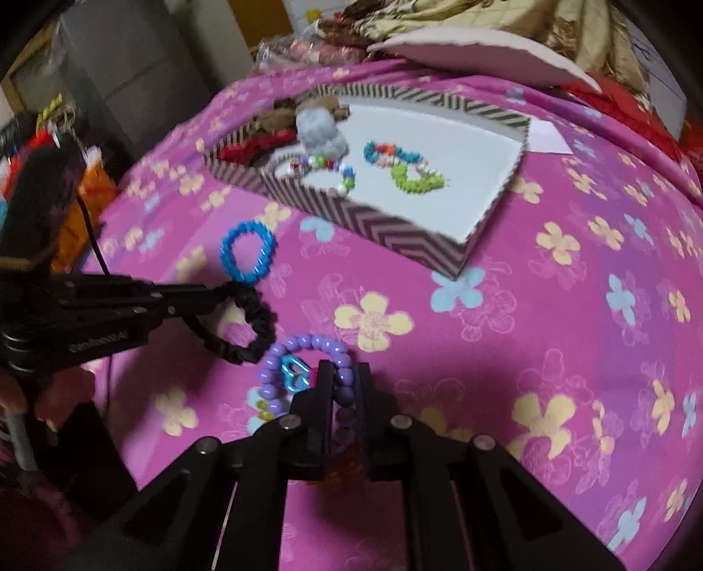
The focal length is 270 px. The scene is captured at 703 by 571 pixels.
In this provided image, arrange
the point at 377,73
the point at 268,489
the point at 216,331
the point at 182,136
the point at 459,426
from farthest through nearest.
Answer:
the point at 182,136
the point at 377,73
the point at 216,331
the point at 459,426
the point at 268,489

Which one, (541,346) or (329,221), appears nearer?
(541,346)

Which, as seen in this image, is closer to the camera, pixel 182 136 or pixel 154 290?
pixel 154 290

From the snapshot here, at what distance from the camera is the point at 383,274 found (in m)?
0.174

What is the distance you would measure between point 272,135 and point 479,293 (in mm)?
290

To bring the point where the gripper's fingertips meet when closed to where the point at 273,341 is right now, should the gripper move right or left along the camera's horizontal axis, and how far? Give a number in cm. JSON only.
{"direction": "left", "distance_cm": 4.3}

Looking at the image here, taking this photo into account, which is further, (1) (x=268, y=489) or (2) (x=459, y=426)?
(2) (x=459, y=426)

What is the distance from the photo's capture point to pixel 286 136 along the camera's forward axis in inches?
11.11

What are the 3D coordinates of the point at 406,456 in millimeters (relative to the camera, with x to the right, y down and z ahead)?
(20, 45, 67)

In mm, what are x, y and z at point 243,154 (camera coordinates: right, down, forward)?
(-112, -172, 269)

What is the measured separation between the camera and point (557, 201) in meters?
0.170

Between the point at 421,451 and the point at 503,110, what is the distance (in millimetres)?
325

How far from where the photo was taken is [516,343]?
0.130 metres

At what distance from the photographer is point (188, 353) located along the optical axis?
180 mm

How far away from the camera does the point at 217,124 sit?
47.9 cm

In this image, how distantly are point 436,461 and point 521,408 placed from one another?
0.092 m

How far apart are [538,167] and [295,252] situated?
0.854ft

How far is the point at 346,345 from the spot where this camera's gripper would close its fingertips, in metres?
0.028

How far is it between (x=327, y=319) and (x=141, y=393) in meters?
0.174

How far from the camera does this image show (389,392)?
137mm

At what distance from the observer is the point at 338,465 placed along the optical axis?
0.122 meters

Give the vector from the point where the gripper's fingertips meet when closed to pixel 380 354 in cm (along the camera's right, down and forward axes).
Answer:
(2.2, -0.6, 1.9)

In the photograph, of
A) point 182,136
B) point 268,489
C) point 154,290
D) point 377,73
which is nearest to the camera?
point 268,489

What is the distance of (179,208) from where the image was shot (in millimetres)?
299

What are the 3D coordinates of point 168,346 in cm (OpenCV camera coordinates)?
(-14.2, 3.8, 18.9)

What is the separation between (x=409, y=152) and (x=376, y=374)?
20.4cm

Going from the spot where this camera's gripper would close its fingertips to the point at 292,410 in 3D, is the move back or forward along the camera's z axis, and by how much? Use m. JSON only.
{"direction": "back", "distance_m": 0.043}
